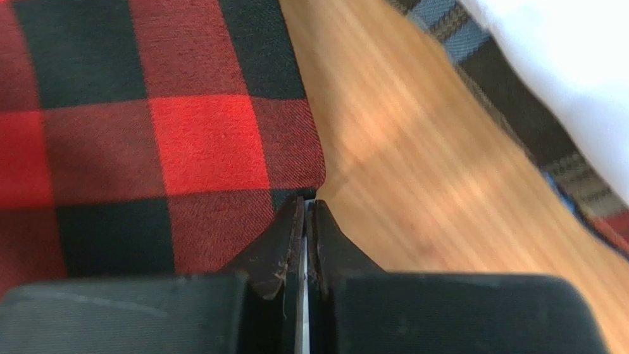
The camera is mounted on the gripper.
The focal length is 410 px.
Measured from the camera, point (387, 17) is 139 mm away.
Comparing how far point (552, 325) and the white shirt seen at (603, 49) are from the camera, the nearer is point (552, 325).
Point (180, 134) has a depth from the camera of 148 mm.
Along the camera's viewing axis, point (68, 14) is 137 mm out.
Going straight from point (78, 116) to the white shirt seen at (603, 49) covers 160 mm.
